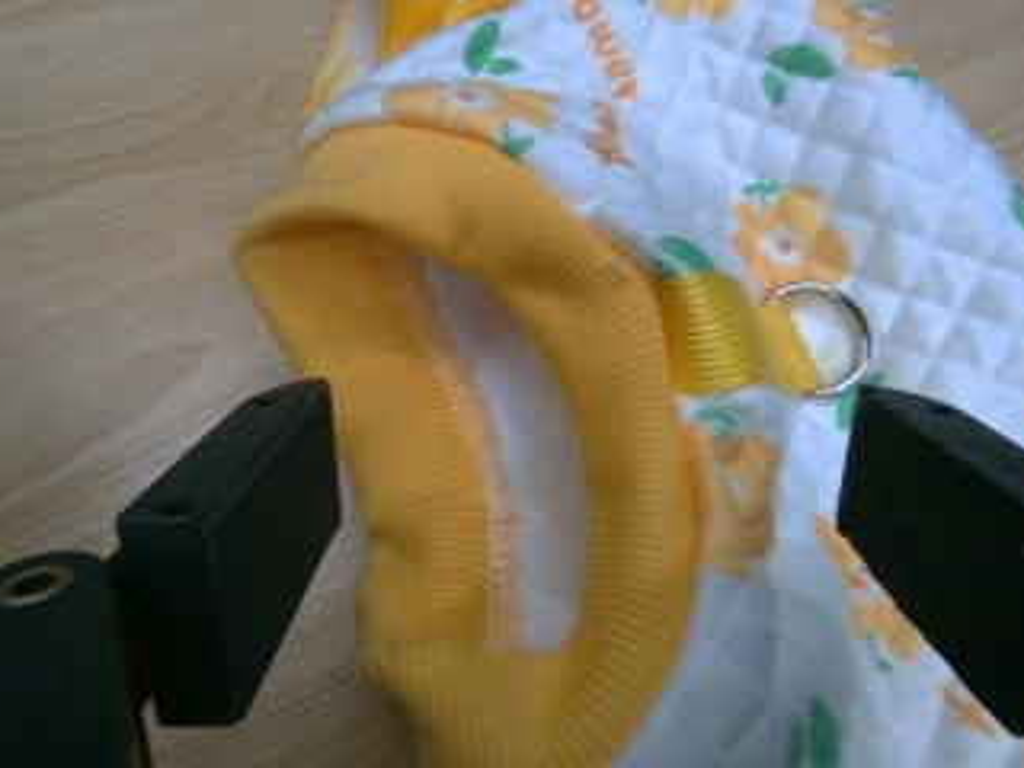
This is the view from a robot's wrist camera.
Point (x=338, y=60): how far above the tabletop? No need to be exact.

Its height is 0 cm.

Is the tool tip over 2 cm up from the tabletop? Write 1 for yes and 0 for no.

1

